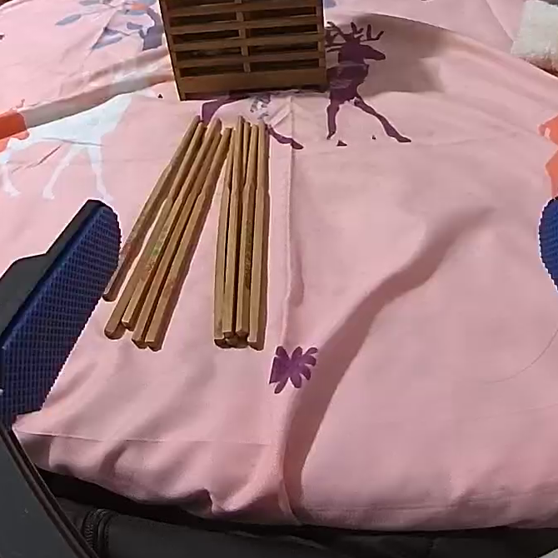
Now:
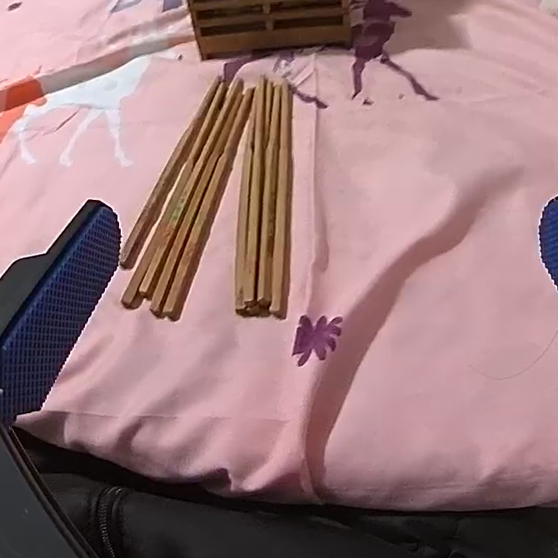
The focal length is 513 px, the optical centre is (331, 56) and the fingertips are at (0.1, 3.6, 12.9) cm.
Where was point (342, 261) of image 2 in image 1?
[316, 296]
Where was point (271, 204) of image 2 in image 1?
[248, 240]
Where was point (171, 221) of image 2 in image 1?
[152, 256]
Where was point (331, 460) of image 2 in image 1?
[308, 483]
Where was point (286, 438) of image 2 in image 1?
[264, 461]
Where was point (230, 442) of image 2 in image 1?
[211, 465]
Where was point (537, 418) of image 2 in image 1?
[505, 443]
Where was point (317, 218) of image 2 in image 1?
[293, 255]
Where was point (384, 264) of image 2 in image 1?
[357, 299]
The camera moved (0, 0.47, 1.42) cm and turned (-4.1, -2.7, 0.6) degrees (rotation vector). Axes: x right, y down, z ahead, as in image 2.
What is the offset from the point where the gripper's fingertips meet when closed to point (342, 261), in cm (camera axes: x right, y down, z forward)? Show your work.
Same point in image 1: (316, 296)
Lens distortion: too large to triangulate
Depth ≈ 26.3 cm
Right of the camera ≈ 0.6 cm
Down from the camera ≈ 11.1 cm
From the fingertips = (right, down, depth) − fingertips = (0.6, 11.1, 26.3) − (0.1, 3.6, 12.9) = (0.5, 7.5, 13.4) cm
Would the fingertips close on that exact spot? no
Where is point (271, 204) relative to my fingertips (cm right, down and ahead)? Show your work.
Same point in image 1: (248, 240)
Lens distortion: small
With the camera's turn undone = (248, 240) rotated by (4.1, 2.7, -0.6) degrees = (276, 199)
Disparity in x = 276 − 271 = 5 px, too small to triangulate
Depth ≈ 30.5 cm
Right of the camera ≈ -3.7 cm
Down from the camera ≈ 9.1 cm
From the fingertips = (right, down, depth) − fingertips = (-3.7, 9.1, 30.5) − (0.1, 3.6, 12.9) = (-3.8, 5.5, 17.6) cm
Would the fingertips close on that exact spot? no
